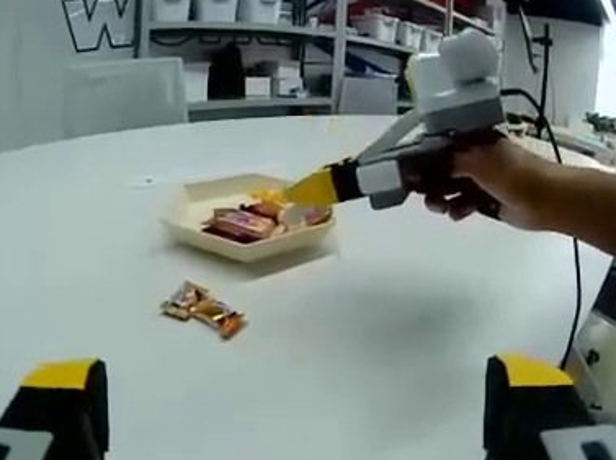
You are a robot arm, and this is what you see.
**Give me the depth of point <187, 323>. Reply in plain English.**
The camera's distance to point <187, 323> comes out to 0.267 meters.

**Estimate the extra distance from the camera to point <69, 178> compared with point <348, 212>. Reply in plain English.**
Measured from the camera, point <69, 178> sits behind point <348, 212> by 0.081 meters.

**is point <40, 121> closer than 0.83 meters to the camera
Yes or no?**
No

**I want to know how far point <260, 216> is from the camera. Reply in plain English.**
Seen from the camera, point <260, 216> lies at a depth of 0.387 meters.

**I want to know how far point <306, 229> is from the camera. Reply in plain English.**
Point <306, 229> lies at roughly 0.363 meters from the camera.

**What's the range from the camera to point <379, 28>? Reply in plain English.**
The distance between the lens and point <379, 28> is 2.569 meters.

